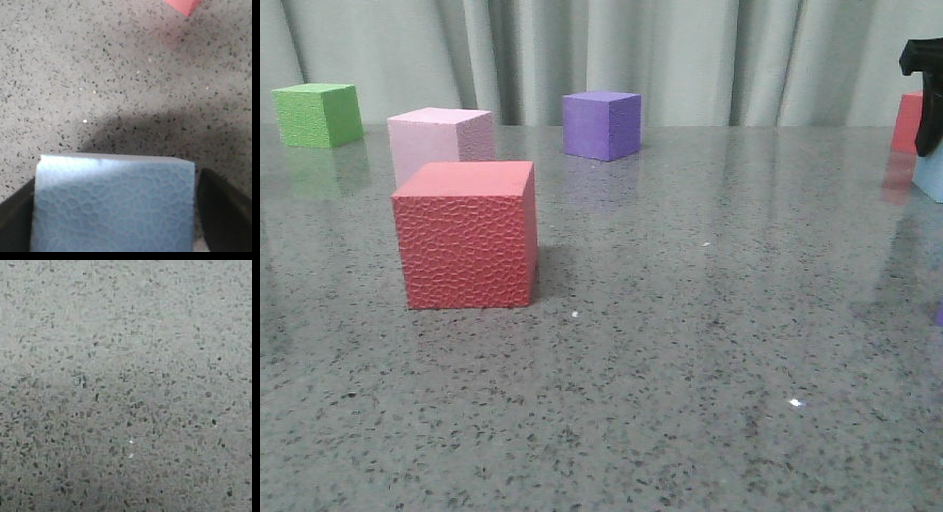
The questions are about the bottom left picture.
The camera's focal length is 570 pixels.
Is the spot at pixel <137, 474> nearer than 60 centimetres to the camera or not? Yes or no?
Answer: Yes
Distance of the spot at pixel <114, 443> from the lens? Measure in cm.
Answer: About 27.1 centimetres
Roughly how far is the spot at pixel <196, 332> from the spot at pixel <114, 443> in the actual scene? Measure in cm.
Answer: About 7.1 centimetres
